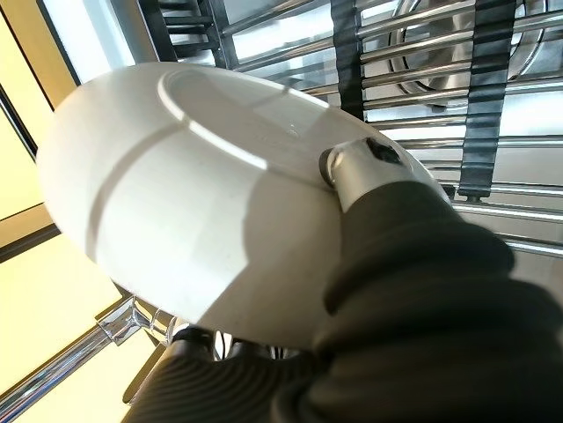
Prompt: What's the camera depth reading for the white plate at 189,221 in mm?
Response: 84 millimeters.

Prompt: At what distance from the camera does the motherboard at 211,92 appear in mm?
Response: No motherboard visible.

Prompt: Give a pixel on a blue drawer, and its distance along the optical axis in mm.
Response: No blue drawer in view.

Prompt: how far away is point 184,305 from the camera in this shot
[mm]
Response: 82 millimeters.

